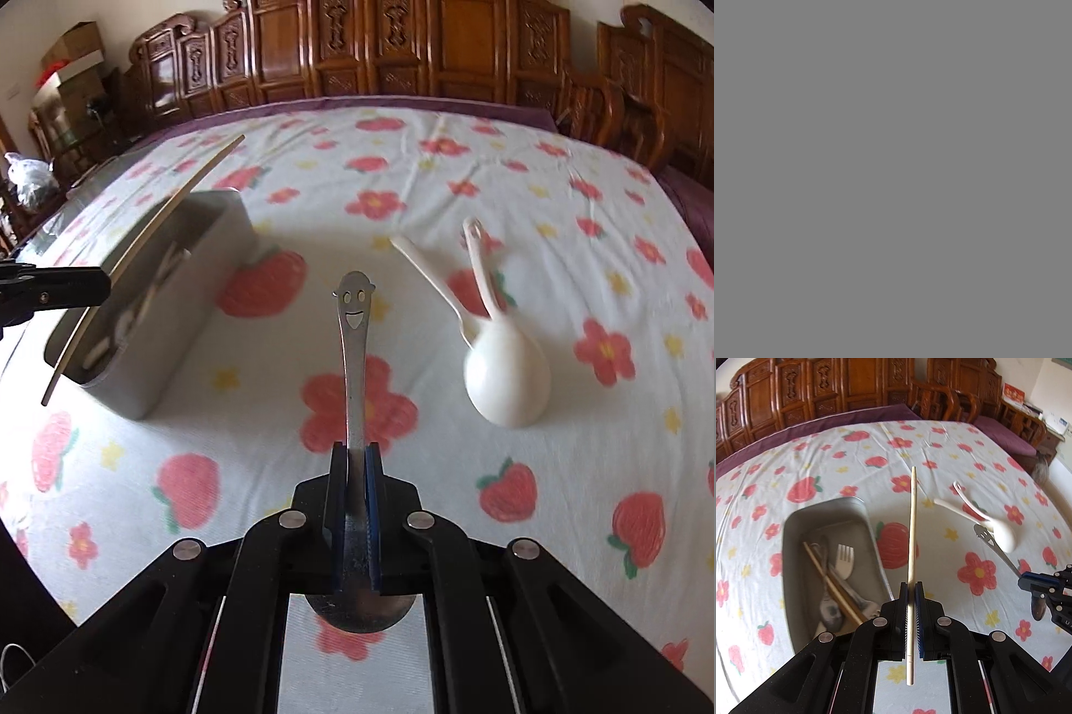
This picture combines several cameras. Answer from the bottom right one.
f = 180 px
Estimate depth: the grey tray located at [797, 524].
(1) 41.5 centimetres
(2) 23.6 centimetres
-> (2)
Between the purple cushioned bench located at [1008, 435] and the wooden chopstick located at [912, 527], what's closest to the camera?
(1) the wooden chopstick
(2) the purple cushioned bench
-> (1)
How far does the camera sit from the spot at pixel [931, 547]?
(1) 15.5 centimetres
(2) 9.1 centimetres
(3) 26.1 centimetres
(4) 44.2 centimetres
-> (3)
